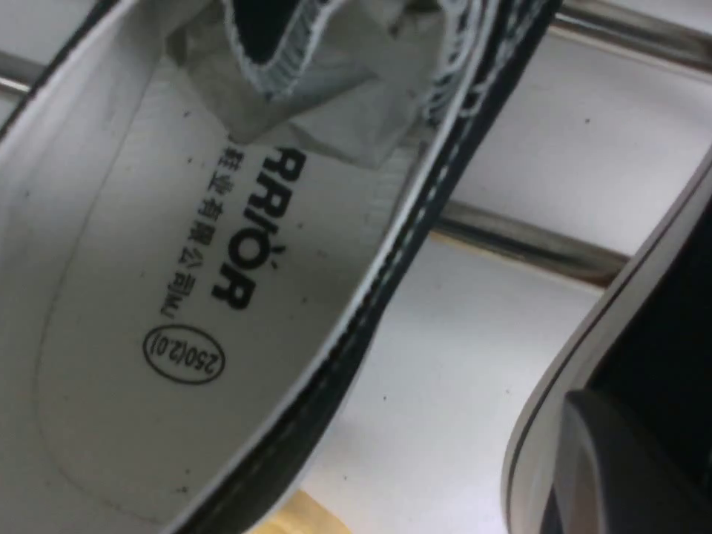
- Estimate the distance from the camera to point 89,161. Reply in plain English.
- From the lens, point 89,161 is about 14.3 centimetres away.
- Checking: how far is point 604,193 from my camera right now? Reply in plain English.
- The depth at point 604,193 is 22.8 centimetres.
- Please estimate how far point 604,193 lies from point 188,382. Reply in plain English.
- The 3D distance between point 604,193 and point 188,382 comes to 15.3 centimetres.
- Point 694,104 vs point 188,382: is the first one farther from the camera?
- yes
